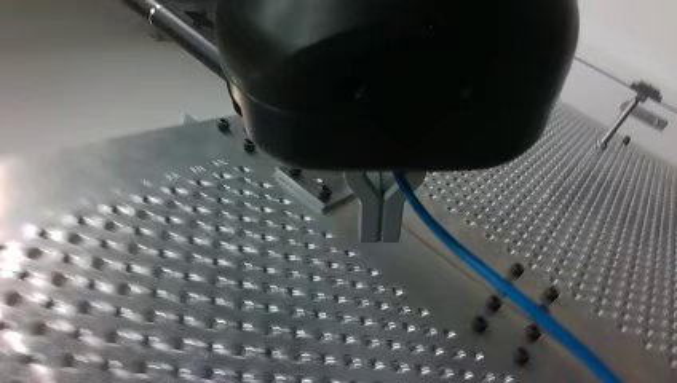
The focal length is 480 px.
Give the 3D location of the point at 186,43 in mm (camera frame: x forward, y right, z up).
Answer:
(584, -189, 195)

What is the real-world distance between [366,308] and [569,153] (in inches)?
20.43

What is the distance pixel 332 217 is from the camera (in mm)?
346

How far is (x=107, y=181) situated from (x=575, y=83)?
4.499 ft

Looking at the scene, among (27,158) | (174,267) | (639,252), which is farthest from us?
(639,252)

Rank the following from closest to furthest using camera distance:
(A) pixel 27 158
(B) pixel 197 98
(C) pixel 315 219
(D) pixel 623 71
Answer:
(A) pixel 27 158 → (C) pixel 315 219 → (B) pixel 197 98 → (D) pixel 623 71

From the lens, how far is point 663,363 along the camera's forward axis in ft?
1.18

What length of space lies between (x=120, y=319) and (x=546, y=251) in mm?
350

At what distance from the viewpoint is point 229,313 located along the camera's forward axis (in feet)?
0.81

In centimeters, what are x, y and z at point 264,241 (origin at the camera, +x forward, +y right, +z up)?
(29.9, -4.9, -2.2)

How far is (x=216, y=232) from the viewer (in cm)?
29.0

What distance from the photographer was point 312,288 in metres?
0.28

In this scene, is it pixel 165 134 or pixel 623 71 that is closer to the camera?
pixel 165 134

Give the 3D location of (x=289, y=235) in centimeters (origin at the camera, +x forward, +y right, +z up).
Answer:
(31.3, -3.5, -1.9)

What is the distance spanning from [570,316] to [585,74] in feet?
3.90

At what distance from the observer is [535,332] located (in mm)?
324

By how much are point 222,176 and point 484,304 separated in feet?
0.66

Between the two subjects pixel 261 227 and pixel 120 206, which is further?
pixel 261 227

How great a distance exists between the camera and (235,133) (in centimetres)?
38.6

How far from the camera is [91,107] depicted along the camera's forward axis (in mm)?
380

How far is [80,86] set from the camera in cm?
39.8

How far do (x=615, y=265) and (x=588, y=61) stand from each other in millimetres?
1112

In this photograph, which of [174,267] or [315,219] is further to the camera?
[315,219]
